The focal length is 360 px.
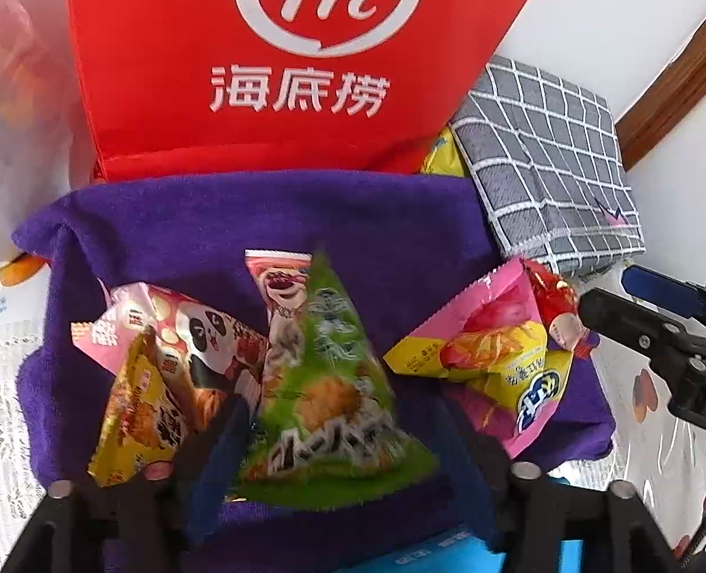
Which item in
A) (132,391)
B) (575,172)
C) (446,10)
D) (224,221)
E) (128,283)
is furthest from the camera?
(575,172)

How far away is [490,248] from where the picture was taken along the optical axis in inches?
10.13

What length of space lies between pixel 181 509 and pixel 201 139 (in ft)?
0.58

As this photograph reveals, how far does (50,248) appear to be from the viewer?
140mm

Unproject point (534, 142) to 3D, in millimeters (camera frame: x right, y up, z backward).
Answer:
(173, 140, -290)

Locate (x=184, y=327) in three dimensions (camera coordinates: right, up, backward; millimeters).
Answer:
(-63, -15, -121)

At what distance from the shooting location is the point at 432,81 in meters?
0.18

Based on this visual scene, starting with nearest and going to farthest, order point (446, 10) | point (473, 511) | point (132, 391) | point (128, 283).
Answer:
1. point (473, 511)
2. point (132, 391)
3. point (446, 10)
4. point (128, 283)

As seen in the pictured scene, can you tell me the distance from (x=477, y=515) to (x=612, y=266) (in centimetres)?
41.9

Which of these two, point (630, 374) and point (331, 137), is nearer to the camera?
point (331, 137)

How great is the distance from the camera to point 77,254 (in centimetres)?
14.5

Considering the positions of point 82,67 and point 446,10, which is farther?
point 446,10

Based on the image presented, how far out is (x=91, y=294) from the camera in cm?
14.8

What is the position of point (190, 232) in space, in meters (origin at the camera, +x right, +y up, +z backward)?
(-0.094, 0.033, -0.191)

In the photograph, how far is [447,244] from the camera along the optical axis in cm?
25.5

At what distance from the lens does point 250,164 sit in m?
0.20

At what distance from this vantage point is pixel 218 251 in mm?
197

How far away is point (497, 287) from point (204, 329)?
0.16 meters

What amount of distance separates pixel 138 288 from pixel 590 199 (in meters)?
0.40

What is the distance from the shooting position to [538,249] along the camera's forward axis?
231 millimetres

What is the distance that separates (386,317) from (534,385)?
3.88 inches

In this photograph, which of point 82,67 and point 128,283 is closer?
point 82,67

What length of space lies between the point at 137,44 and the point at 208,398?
15.2 cm
